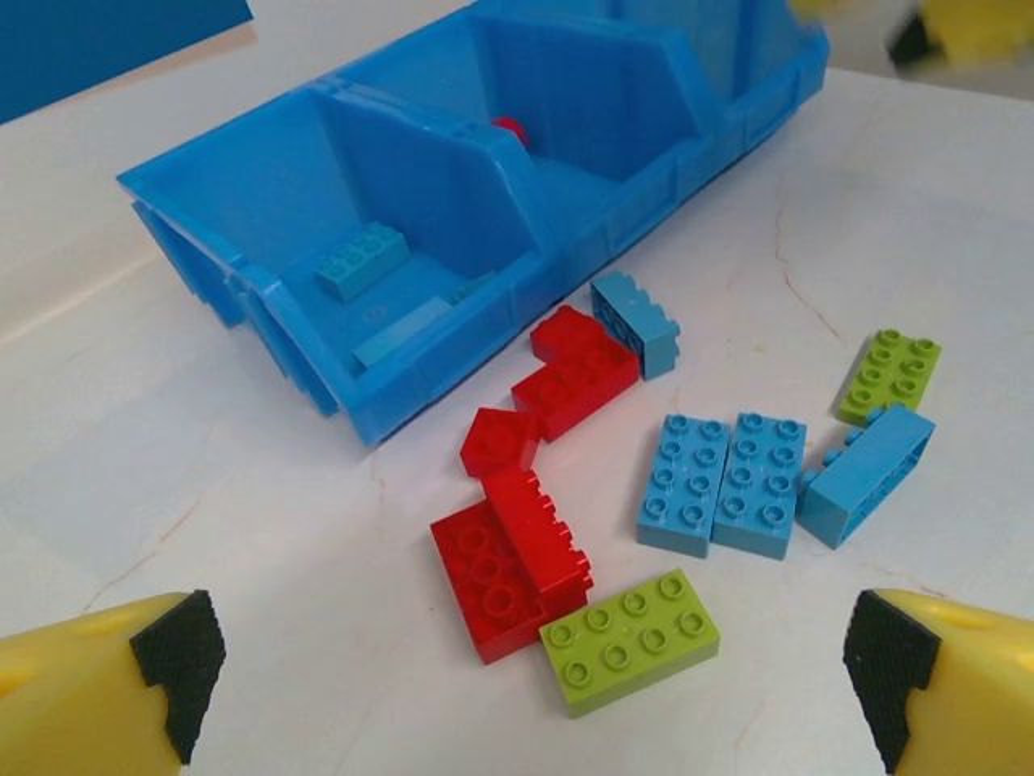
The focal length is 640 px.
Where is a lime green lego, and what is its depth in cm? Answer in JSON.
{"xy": [619, 645], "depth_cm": 24.1}
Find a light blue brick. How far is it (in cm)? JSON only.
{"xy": [842, 493], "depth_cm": 25.8}
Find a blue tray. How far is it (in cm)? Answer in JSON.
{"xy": [637, 97], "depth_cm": 43.7}
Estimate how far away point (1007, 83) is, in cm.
52.8
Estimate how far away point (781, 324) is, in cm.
37.1
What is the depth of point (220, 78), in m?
0.549
